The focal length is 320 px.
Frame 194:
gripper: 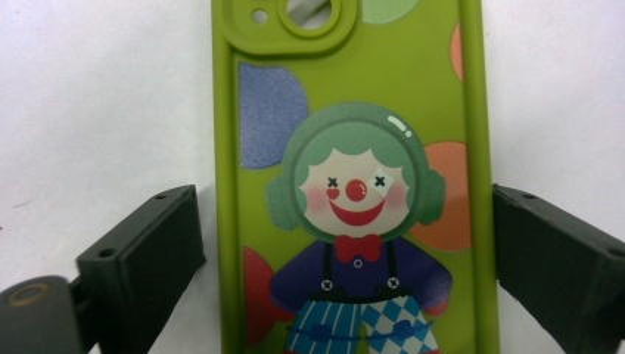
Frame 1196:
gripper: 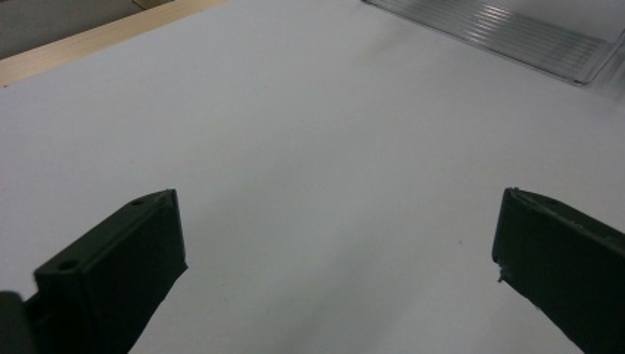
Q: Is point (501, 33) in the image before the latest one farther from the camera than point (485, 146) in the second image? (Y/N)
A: N.
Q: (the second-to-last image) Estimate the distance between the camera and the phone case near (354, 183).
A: 9.1 centimetres.
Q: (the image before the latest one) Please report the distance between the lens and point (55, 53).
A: 10.4 centimetres.
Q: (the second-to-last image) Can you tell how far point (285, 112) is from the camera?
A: 9.3 centimetres.
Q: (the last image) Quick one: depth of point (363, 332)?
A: 16.1 centimetres.
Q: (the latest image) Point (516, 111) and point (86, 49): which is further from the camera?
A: Point (86, 49).
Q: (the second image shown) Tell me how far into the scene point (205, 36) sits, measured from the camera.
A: 33.3 centimetres.
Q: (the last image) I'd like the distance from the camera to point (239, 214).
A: 20.2 centimetres.
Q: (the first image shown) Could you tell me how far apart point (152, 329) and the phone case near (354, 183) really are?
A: 6.0 centimetres.
